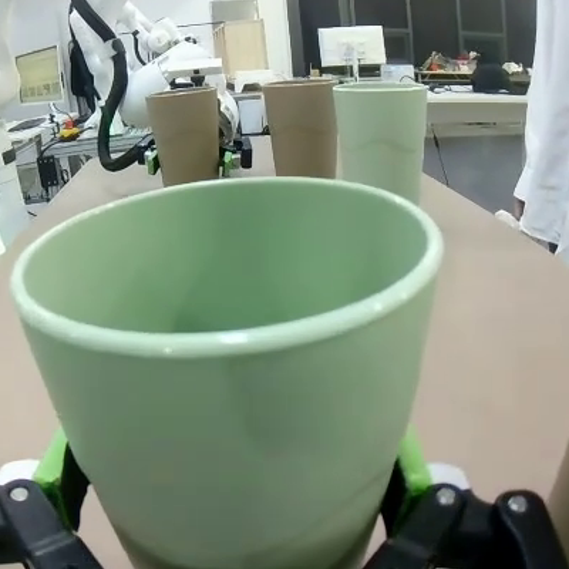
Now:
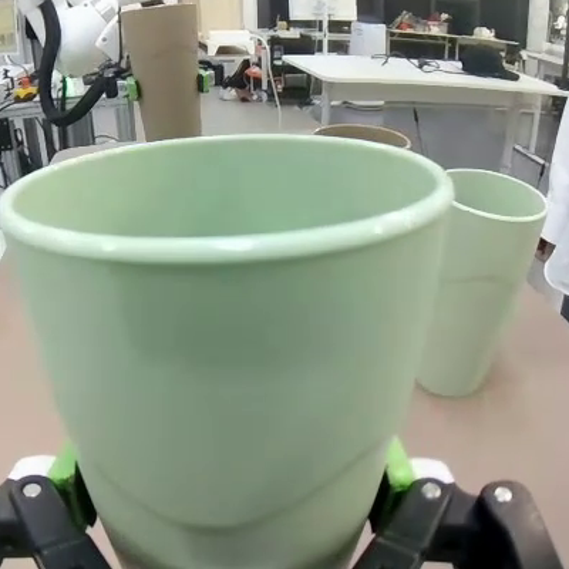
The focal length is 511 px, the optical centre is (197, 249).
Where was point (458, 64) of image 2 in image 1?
[473, 87]
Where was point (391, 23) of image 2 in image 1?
[422, 65]
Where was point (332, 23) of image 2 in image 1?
[362, 68]
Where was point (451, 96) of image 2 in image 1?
[462, 113]
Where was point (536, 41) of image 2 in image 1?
hidden
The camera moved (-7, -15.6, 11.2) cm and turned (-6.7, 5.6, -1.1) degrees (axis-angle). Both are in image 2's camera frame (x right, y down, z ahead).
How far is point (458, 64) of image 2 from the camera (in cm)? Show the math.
In image 1: (473, 87)
Lens distortion: too large to triangulate
Estimated depth ≈ 204.0 cm
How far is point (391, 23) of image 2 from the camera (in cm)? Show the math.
In image 1: (422, 65)
Lens distortion: too large to triangulate
Estimated depth ≈ 526.9 cm
